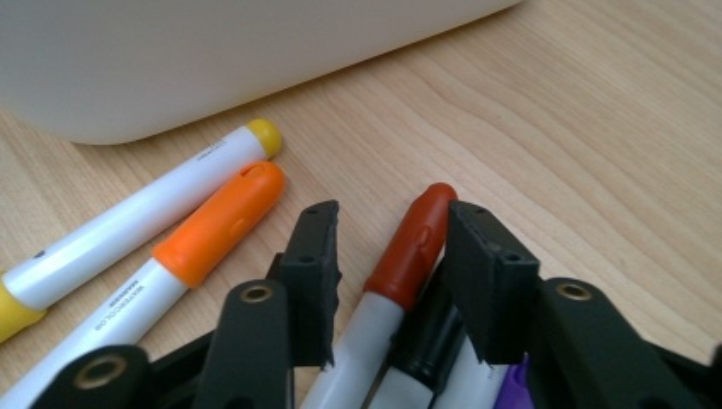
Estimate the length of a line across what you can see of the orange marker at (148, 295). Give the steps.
True size ≈ 1.4 cm
Endpoints: (131, 278), (164, 312)
Size in the image = √((164 − 131)² + (312 − 278)²) = 47 px
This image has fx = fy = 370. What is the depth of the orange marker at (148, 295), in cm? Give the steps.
Depth = focal length × true size ÷ size in the image = 370 × 1.4 ÷ 47 = 11.0 cm
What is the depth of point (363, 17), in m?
0.131
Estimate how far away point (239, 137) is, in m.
0.127
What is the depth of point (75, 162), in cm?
13.3
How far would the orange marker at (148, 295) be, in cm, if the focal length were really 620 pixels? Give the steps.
Depth = focal length × true size ÷ size in the image = 620 × 1.4 ÷ 47 = 18.5 cm
